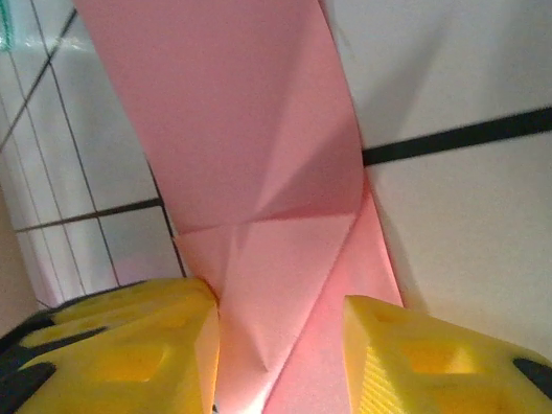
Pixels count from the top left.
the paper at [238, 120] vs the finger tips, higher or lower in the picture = higher
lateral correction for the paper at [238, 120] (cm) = left by 1.1
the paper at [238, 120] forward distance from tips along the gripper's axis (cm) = 4.8
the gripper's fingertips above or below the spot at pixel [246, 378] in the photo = above
